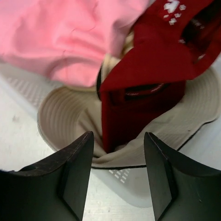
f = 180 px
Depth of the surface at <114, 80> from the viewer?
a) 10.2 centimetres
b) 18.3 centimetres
b) 18.3 centimetres
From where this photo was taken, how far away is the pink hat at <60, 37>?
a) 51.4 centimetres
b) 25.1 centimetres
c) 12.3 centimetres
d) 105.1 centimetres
b) 25.1 centimetres
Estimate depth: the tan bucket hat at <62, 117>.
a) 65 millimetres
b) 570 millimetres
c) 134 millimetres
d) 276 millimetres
d) 276 millimetres
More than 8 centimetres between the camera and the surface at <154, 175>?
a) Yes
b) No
a) Yes
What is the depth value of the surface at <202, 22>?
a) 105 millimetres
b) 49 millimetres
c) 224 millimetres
c) 224 millimetres
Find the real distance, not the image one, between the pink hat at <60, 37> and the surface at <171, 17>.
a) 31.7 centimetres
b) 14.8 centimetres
b) 14.8 centimetres
